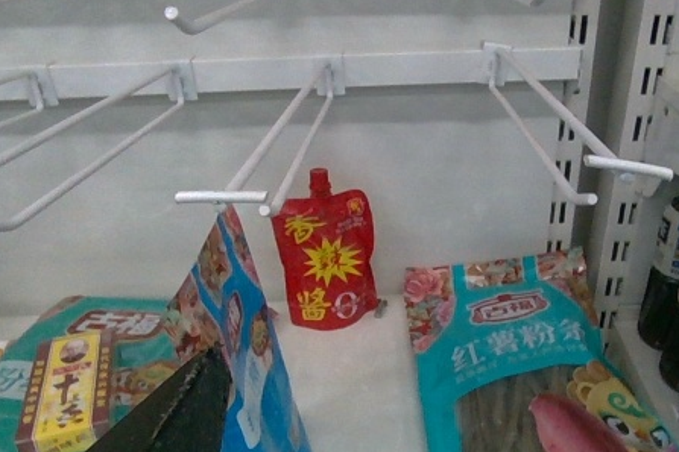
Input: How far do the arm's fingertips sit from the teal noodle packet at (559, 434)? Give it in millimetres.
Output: 384
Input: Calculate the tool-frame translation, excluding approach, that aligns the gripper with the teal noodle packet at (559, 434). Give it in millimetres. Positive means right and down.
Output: (97, 286)
